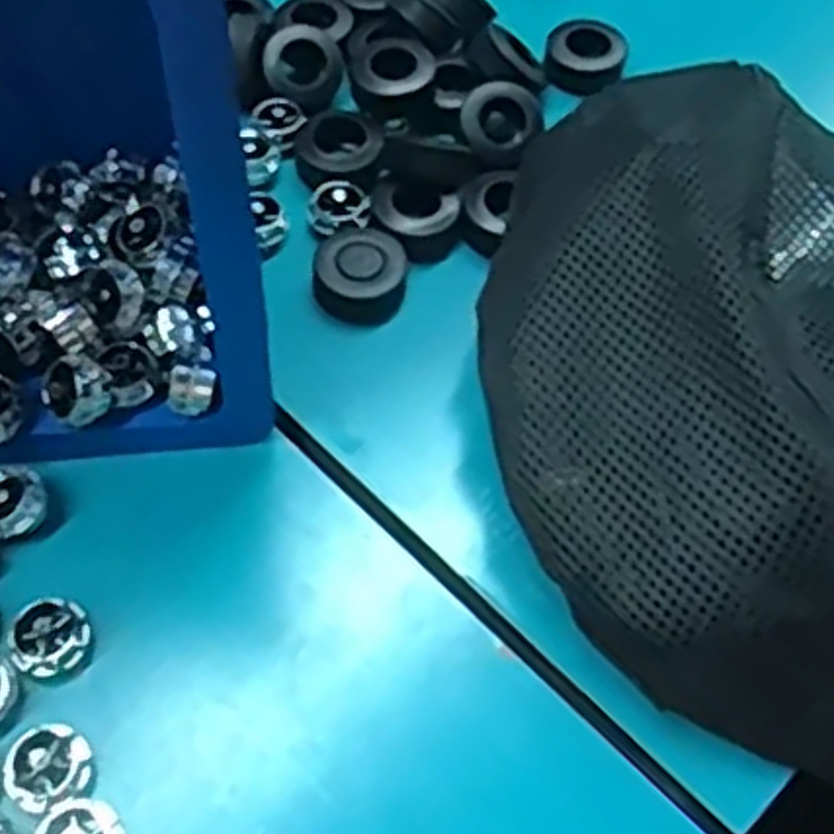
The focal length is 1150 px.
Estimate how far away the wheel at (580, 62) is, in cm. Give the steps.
Edges: (543, 58), (627, 58)
Actual size ≈ 3.9 cm
Apparent size = 627 - 543 = 84 px
Distance from the camera = focal length * actual size / apparent size = 1150 * 3.9 / 84 = 53.4 cm
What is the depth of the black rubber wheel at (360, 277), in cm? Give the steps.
Edges: (362, 229), (362, 327)
Actual size ≈ 3.9 cm
Apparent size = 327 - 229 = 98 px
Distance from the camera = focal length * actual size / apparent size = 1150 * 3.9 / 98 = 45.8 cm
